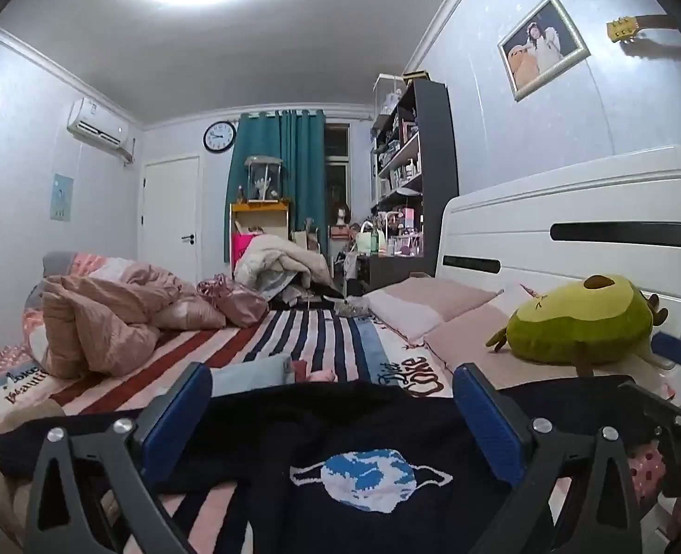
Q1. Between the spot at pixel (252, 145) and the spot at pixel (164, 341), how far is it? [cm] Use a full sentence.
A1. The actual distance between the spot at pixel (164, 341) and the spot at pixel (252, 145) is close to 275.2 centimetres.

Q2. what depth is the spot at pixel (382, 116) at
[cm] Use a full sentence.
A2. The camera is separated from the spot at pixel (382, 116) by 229.9 centimetres.

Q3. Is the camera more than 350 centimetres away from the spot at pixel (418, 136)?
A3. No

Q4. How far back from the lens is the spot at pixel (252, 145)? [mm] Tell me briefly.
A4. The spot at pixel (252, 145) sits 2960 millimetres from the camera.

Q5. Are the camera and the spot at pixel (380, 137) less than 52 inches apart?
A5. No

